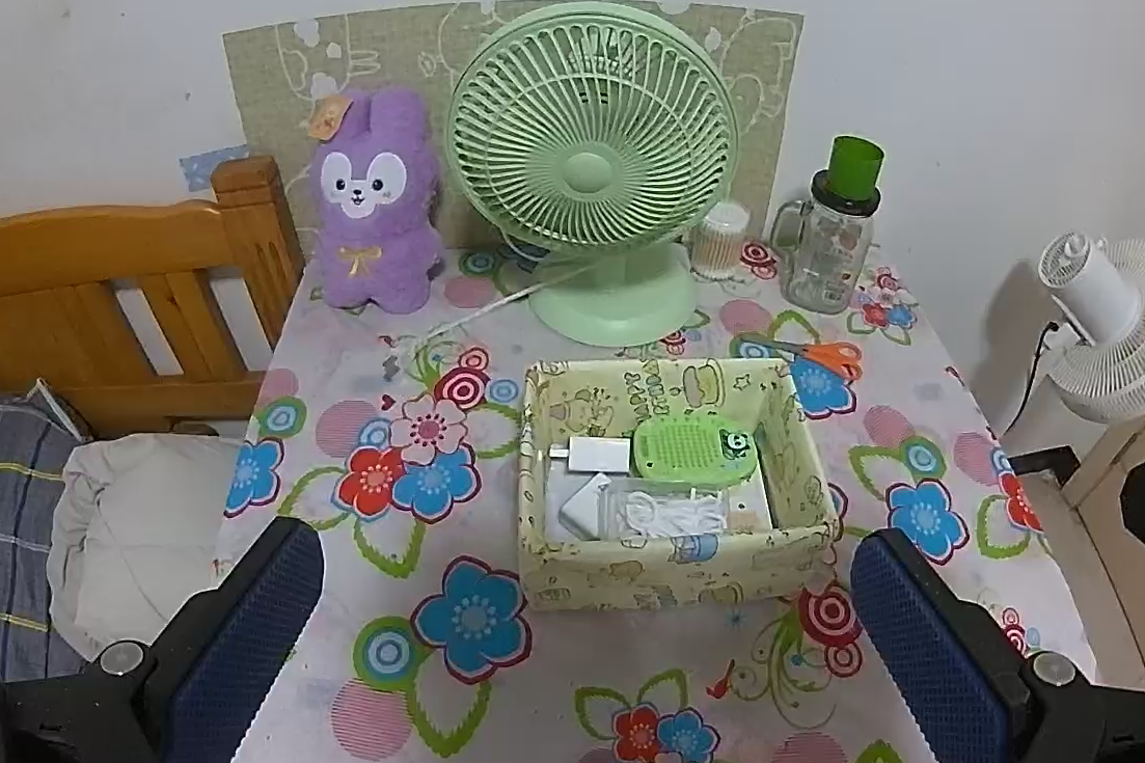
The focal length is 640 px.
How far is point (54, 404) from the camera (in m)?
0.753
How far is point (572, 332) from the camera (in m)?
0.632
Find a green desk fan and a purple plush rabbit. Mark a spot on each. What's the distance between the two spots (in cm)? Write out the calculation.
Green desk fan: at (589, 118), depth ≈ 41.6 cm
Purple plush rabbit: at (376, 169), depth ≈ 58.3 cm
Gap across the image ≈ 20.6 cm
Depth gap = 58.3 − 41.6 = 16.7 cm
Total distance = √(gap across the image² + depth gap²) = √(20.6² + 16.7²) = 26.5 cm
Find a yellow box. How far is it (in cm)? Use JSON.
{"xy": [583, 394], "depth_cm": 47.8}
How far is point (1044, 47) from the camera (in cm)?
58.8
